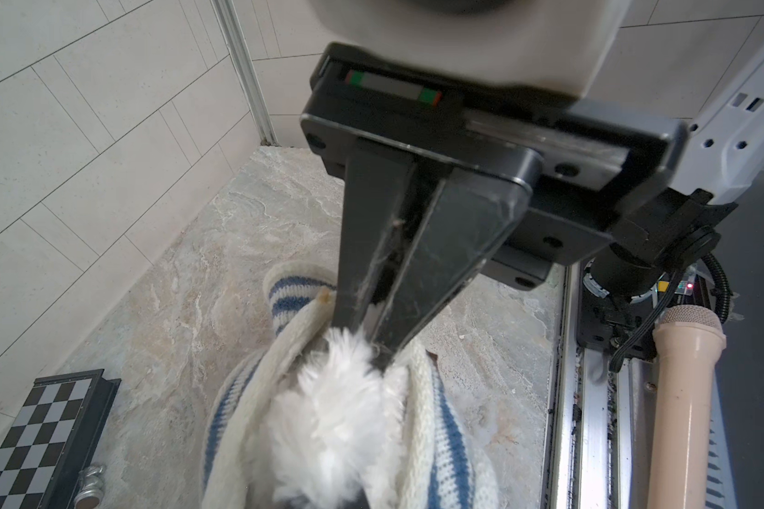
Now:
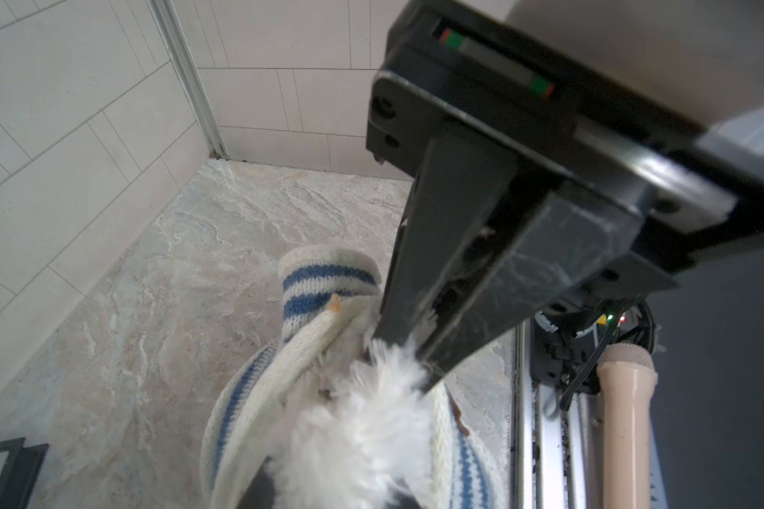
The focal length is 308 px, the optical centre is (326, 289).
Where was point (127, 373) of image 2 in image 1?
[185, 326]
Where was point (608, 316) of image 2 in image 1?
[671, 281]
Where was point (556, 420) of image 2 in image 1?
[603, 384]
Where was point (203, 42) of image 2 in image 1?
[257, 35]
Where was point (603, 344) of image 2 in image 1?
[661, 308]
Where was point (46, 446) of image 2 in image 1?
[119, 380]
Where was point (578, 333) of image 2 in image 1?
[633, 298]
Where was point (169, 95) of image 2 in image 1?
[227, 87]
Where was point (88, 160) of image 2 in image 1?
[159, 144]
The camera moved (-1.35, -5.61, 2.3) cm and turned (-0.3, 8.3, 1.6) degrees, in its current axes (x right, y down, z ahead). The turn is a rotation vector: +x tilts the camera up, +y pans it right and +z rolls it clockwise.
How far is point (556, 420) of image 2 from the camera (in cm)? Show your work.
Match in image 1: (603, 384)
Lens distortion: small, but non-square pixels can throw off triangulation
Depth ≈ 36.6 cm
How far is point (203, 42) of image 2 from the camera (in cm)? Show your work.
Match in image 1: (257, 35)
Lens distortion: small, but non-square pixels can throw off triangulation
Depth ≈ 64.2 cm
